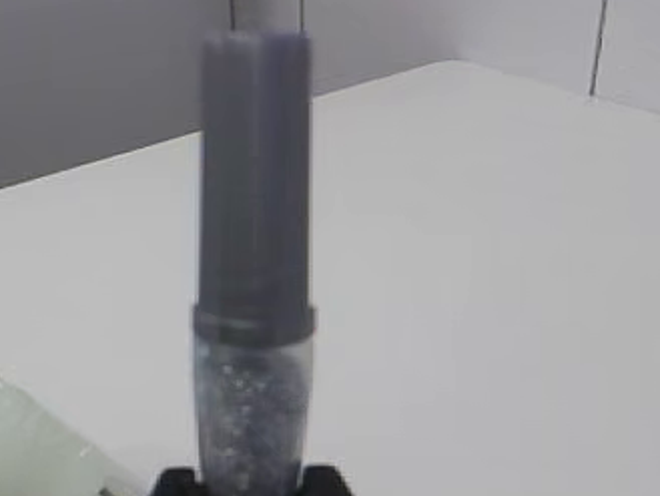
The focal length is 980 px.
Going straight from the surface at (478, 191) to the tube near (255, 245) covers sixty-five centimetres.
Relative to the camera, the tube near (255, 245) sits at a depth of ten centimetres.
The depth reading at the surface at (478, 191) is seventy-four centimetres.
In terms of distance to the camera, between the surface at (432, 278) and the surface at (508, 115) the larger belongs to the surface at (508, 115).
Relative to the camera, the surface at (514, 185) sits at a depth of seventy-five centimetres.
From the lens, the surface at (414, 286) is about sixty-one centimetres away.
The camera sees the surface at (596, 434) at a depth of forty-eight centimetres.
